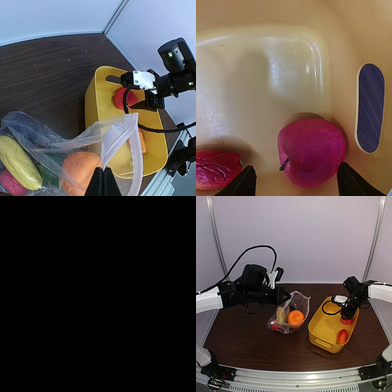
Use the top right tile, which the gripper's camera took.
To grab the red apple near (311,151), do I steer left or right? right
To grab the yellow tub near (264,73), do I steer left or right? left
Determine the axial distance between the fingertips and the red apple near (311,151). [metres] 0.022 m
